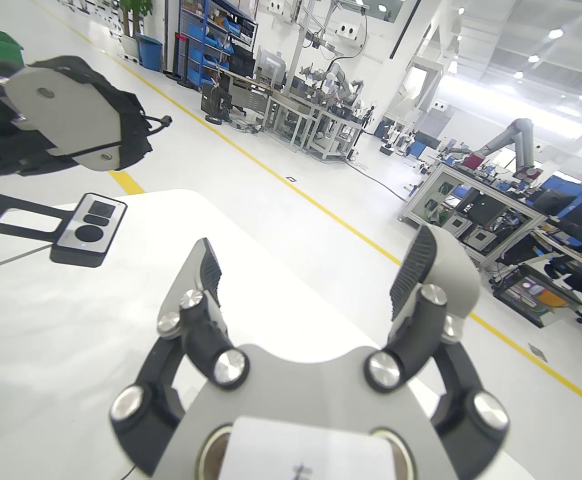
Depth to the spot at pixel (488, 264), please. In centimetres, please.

255.2

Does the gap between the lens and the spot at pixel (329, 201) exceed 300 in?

Nope

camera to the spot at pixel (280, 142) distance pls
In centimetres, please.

382.3

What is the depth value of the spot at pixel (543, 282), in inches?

79.4

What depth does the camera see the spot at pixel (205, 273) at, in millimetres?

96

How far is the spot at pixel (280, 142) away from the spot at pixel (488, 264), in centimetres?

369.6

